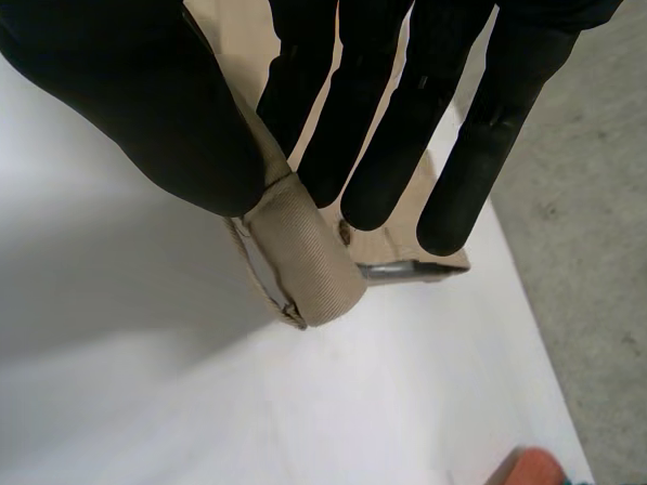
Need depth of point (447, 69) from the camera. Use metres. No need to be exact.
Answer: 0.12
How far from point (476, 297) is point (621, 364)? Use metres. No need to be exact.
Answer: 0.27
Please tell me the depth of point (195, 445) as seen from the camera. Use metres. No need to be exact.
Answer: 0.20
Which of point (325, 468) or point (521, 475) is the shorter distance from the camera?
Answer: point (325, 468)
